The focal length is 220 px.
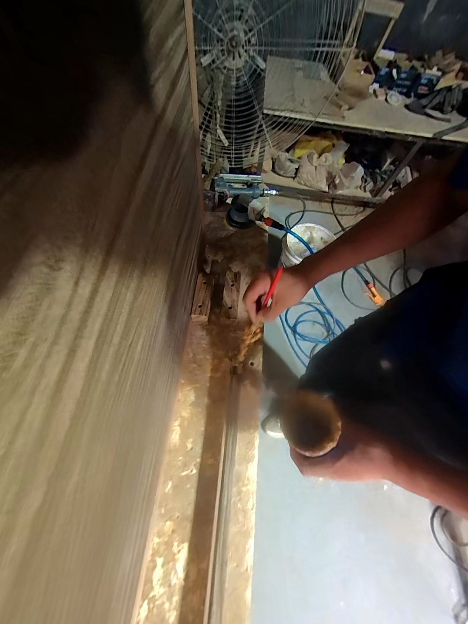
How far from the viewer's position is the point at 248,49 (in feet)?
2.38

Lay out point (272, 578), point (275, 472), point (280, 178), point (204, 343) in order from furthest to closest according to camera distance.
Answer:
point (280, 178), point (275, 472), point (272, 578), point (204, 343)

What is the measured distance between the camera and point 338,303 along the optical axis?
61.07 inches

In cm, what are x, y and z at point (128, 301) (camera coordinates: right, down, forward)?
(-10.0, -1.0, 21.2)

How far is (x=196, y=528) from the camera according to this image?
1.397ft

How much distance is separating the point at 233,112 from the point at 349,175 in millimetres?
1018

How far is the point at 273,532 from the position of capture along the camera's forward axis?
3.353ft

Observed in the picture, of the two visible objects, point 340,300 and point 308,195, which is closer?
point 340,300

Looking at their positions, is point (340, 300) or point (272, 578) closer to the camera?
point (272, 578)

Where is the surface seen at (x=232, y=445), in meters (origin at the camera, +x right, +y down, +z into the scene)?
(-0.003, 0.271, 0.453)

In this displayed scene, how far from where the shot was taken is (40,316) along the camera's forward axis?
0.374 ft

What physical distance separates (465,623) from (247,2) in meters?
2.37

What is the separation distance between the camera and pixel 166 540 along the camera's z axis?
1.373 feet

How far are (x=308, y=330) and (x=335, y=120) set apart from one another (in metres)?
1.25

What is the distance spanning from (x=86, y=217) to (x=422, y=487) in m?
0.46

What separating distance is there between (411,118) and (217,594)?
2280 mm

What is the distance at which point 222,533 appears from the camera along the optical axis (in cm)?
38.7

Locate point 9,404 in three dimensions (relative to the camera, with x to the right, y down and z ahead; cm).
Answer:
(-10.4, 4.2, 10.2)

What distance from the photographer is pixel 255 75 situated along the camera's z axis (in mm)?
777

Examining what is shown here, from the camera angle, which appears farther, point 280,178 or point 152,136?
point 280,178

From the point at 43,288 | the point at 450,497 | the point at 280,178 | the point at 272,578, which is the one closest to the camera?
the point at 43,288

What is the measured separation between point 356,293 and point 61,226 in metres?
1.71

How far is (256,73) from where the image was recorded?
0.77m
